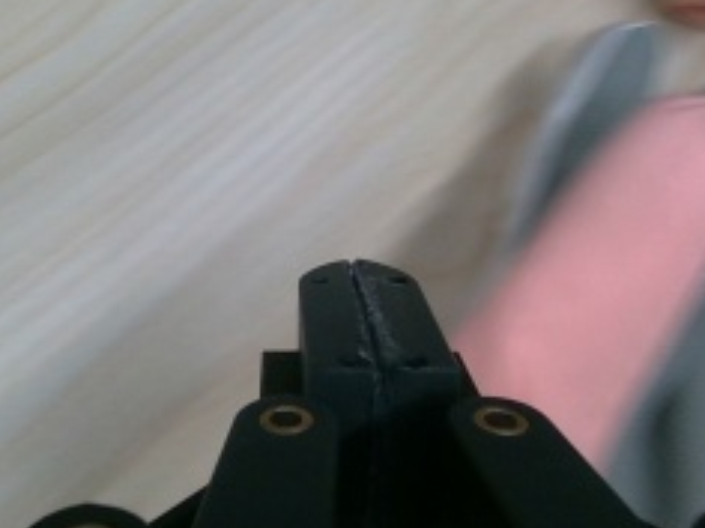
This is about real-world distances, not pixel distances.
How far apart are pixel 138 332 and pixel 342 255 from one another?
5.8 cm

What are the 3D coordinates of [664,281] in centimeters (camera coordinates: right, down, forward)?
(7.9, 0.5, 17.1)

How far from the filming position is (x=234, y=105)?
0.617 feet

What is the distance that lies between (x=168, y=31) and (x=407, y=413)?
6.01 inches

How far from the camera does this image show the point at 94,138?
176 millimetres

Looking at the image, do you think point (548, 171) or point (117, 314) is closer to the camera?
point (117, 314)

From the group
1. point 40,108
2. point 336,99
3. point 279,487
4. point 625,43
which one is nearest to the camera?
point 279,487

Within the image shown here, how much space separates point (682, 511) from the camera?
17.8cm

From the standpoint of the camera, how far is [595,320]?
0.535 ft

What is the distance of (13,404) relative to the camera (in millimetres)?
151

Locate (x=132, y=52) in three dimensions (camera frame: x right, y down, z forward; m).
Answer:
(-0.065, -0.062, 0.187)

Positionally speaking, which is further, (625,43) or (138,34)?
(625,43)

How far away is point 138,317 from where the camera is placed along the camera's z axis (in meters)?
0.164

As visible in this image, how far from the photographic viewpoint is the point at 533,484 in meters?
0.065

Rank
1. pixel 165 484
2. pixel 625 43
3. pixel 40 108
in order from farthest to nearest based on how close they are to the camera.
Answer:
pixel 625 43 → pixel 40 108 → pixel 165 484

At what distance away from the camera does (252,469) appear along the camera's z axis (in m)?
0.065

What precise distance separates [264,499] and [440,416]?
0.101 feet

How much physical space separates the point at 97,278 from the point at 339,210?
6.9 centimetres

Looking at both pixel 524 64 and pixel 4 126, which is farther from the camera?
pixel 524 64

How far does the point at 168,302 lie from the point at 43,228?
1.54 inches

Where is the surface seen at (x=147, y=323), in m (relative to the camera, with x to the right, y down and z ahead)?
(-0.053, 0.015, 0.164)

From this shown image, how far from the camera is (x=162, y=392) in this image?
0.523 feet

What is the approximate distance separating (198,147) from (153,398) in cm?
7.1
